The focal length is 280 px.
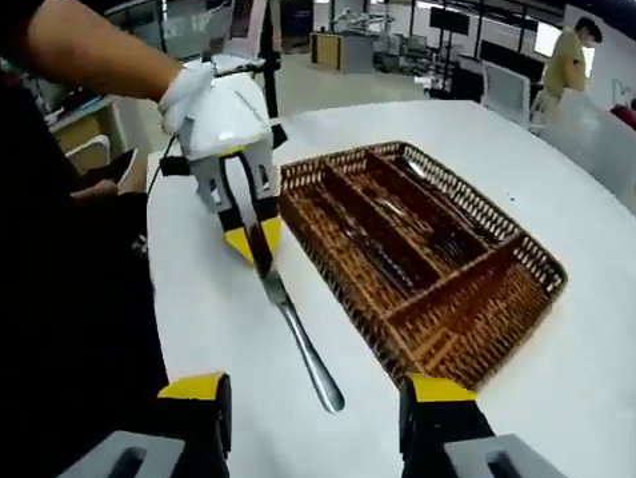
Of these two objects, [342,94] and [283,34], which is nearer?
[342,94]

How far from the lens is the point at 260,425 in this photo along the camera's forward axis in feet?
0.651

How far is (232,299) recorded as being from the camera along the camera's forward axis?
0.954ft

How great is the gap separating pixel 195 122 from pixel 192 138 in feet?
0.040

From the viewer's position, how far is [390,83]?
156.78 inches

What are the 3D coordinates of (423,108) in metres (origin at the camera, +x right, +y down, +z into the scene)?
(0.327, -0.406, 0.767)

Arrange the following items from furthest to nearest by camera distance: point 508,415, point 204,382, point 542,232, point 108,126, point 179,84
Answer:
point 108,126 → point 542,232 → point 508,415 → point 179,84 → point 204,382

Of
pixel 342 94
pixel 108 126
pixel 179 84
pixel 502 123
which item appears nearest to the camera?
pixel 179 84

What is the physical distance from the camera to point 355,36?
396.0 cm

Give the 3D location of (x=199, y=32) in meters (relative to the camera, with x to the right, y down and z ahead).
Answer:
(-2.661, -4.788, 4.762)

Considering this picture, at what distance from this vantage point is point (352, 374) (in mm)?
233

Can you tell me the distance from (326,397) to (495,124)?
0.947 meters

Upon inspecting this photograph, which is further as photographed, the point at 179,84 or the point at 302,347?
the point at 302,347

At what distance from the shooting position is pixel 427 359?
229 mm

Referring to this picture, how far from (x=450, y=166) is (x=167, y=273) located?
0.523 m

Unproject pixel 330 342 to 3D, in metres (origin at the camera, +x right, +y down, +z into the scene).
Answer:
(0.012, 0.099, 0.257)

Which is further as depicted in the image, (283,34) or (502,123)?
(283,34)

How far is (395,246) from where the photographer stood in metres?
0.312

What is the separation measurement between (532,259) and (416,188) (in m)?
0.191

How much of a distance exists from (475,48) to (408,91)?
7.818 feet

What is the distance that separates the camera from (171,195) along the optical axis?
431mm

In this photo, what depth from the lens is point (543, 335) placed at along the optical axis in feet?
0.801

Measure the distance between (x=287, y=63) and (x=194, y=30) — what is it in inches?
97.91
